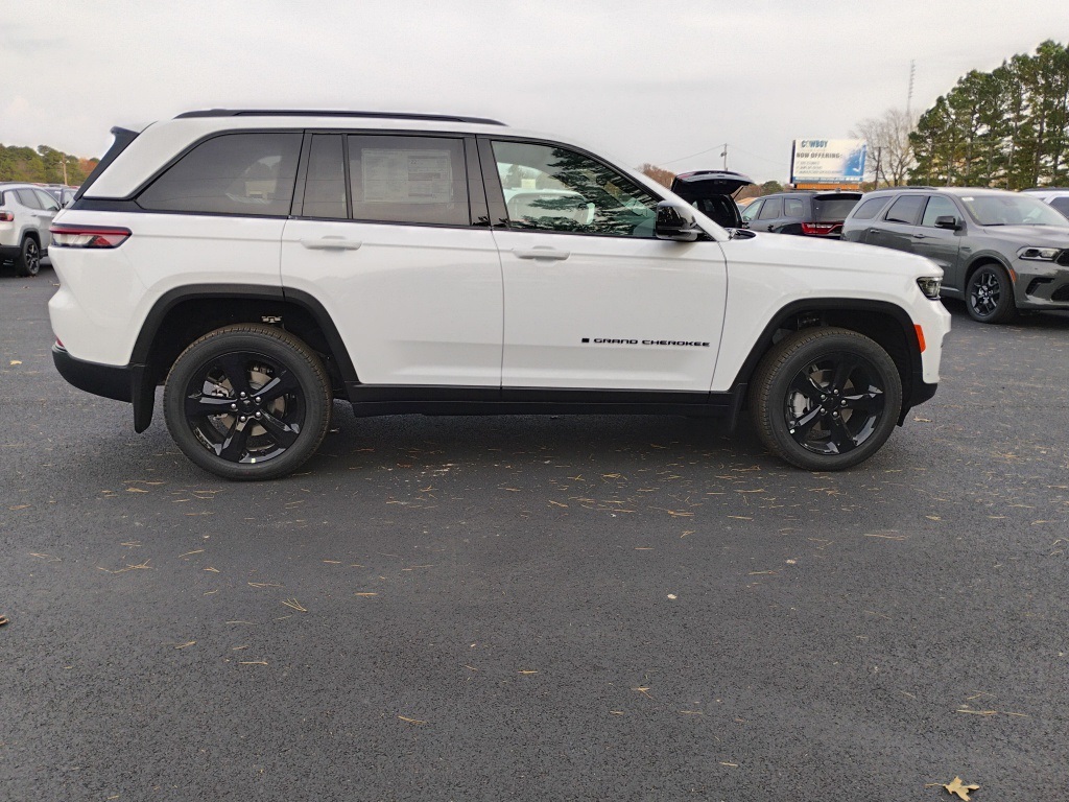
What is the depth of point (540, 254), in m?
4.13
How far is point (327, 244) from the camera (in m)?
4.00
